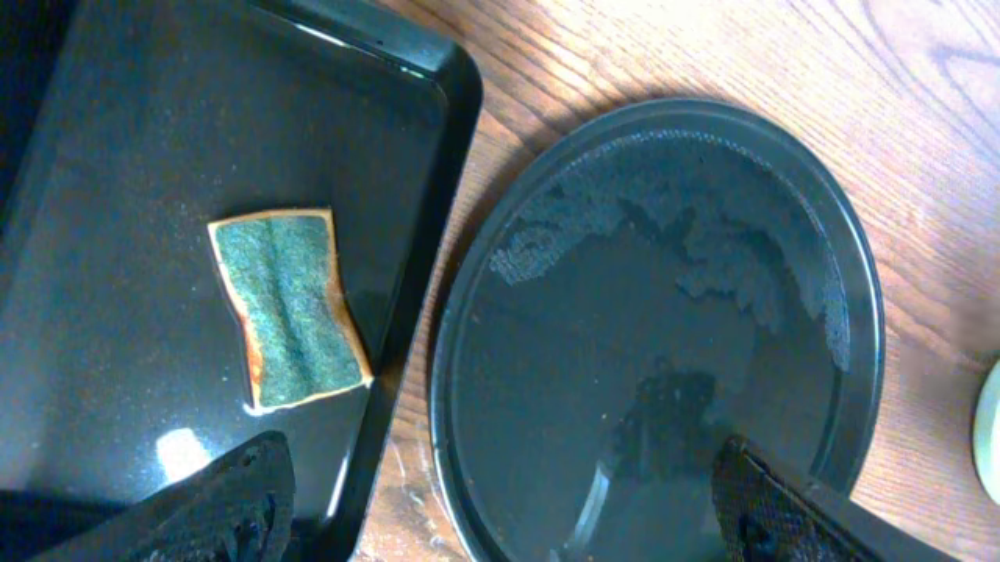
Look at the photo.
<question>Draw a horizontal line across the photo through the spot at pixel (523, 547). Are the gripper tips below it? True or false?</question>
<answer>false</answer>
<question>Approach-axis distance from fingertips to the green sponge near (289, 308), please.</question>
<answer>14 centimeters</answer>
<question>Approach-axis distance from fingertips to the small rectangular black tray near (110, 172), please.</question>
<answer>16 centimeters</answer>
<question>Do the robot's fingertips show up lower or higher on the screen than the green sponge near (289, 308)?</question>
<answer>lower</answer>
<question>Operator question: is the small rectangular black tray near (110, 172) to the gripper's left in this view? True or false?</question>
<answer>true</answer>
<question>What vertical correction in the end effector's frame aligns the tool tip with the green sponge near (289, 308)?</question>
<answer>down by 4 centimeters</answer>
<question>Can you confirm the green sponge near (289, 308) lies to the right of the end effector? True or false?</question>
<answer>false</answer>
